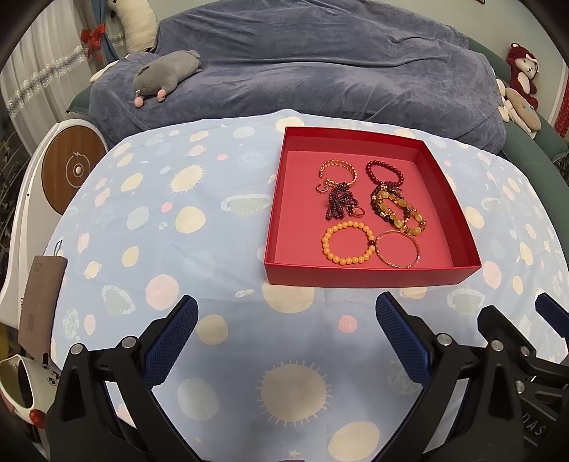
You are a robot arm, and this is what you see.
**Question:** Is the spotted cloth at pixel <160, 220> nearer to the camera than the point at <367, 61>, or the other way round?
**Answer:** The closer one is the spotted cloth at pixel <160, 220>.

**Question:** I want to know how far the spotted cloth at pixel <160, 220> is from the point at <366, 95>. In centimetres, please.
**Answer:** Close to 84.8 centimetres.

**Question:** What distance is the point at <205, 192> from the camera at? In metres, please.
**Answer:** Maybe 0.312 metres.

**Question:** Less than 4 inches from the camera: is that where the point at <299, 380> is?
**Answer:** no

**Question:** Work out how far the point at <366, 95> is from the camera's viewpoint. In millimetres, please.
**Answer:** Depth: 710 millimetres.

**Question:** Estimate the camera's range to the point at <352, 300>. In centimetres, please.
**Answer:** That's 21.5 centimetres.

